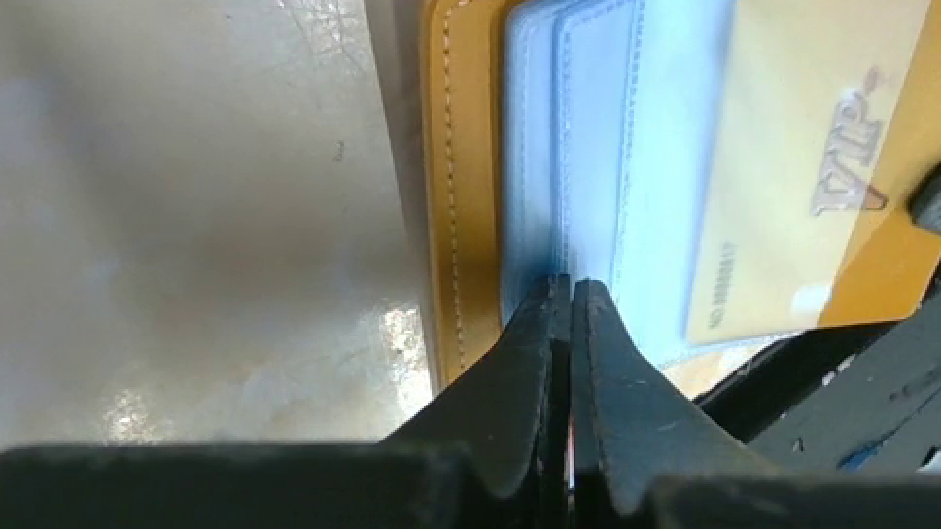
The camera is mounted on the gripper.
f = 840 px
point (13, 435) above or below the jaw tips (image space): Below
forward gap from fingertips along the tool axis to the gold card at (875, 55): 2.7 cm
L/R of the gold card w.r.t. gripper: Right
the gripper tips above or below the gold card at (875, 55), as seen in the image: Below
